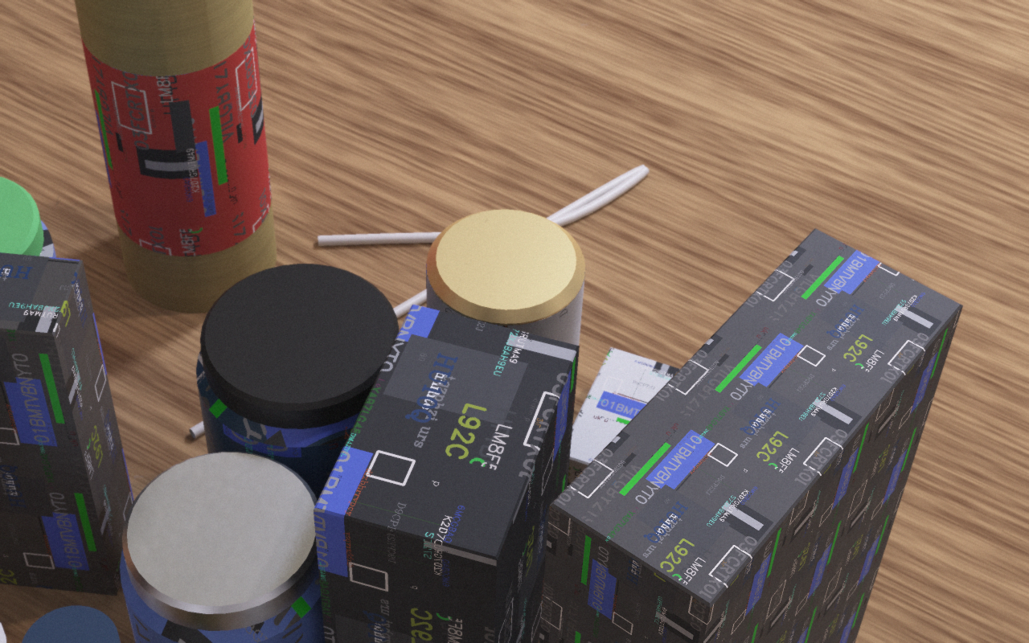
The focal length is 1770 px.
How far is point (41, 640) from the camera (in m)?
0.545
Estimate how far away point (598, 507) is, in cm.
52.4
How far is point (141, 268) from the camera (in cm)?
85.5
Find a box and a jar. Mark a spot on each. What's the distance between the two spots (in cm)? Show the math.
Box: at (448, 487), depth ≈ 60.4 cm
Jar: at (223, 554), depth ≈ 64.0 cm
Gap across the image ≈ 8.7 cm
Depth gap = 64.0 − 60.4 = 3.6 cm
Distance = √(gap across the image² + depth gap²) = √(8.7² + 3.6²) = 9.4 cm
